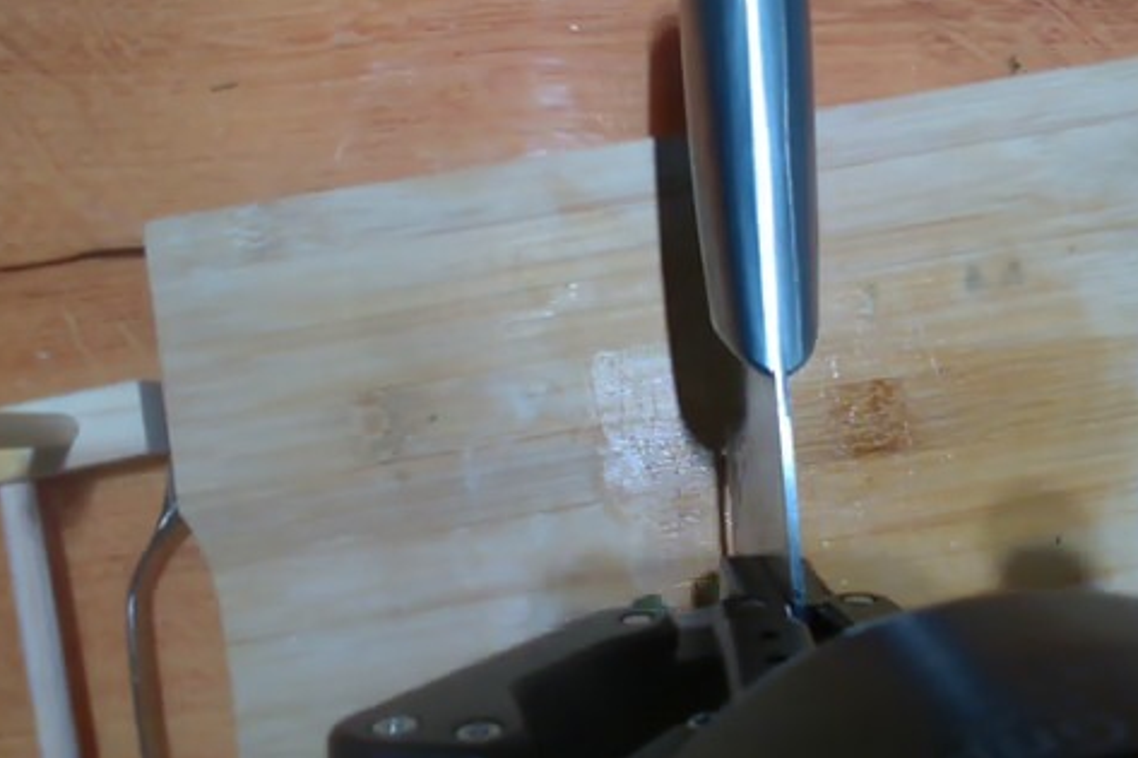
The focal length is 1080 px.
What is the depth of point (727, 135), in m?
0.185
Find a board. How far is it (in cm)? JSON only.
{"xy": [451, 398], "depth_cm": 28.2}
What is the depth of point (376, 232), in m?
0.286
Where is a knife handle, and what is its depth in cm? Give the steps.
Pixel: (744, 8)
Endpoints: (692, 137), (812, 130)
Size in pixels = sqrt((812 - 692)**2 + (137 - 130)**2) = 120 px
Real size ~ 2.0 cm
Depth = focal length * real size / size in pixels = 1080 * 2.0 / 120 = 18.0 cm
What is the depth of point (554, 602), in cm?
27.6
